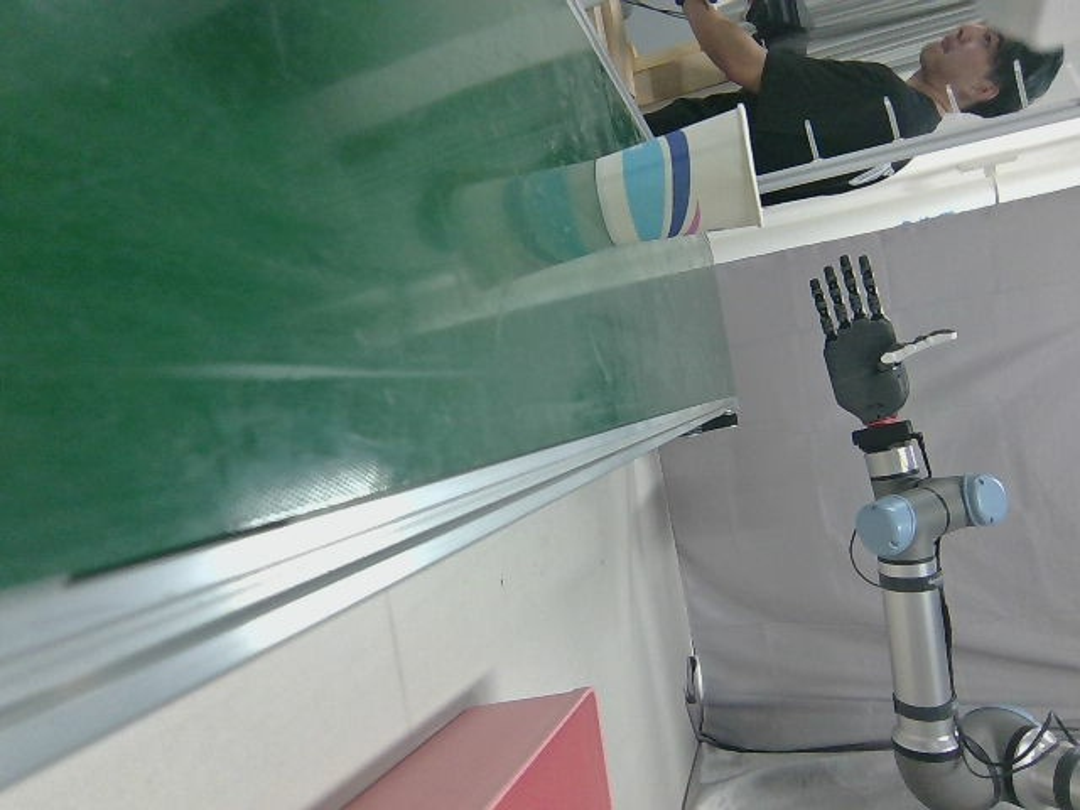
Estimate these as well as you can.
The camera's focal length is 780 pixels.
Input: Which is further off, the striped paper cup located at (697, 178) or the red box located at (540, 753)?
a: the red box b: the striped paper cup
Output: a
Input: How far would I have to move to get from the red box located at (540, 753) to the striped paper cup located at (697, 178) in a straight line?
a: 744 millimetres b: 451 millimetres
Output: b
